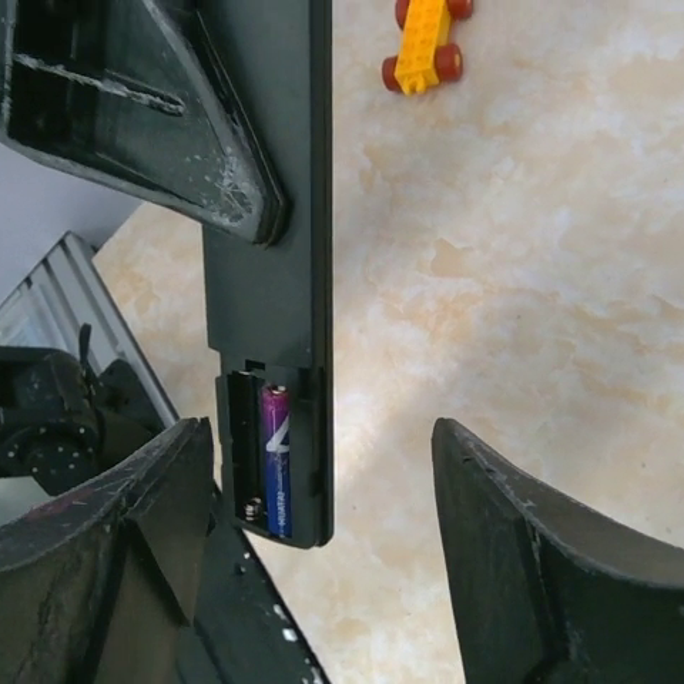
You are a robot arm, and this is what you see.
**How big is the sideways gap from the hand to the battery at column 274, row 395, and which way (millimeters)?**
Centering the tool tip on the battery at column 274, row 395 calls for a sideways translation of 12 millimeters left.

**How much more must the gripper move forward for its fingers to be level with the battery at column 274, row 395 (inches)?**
Depth-wise, along the approach, the battery at column 274, row 395 lies in front of the fingers by 0.6 inches.

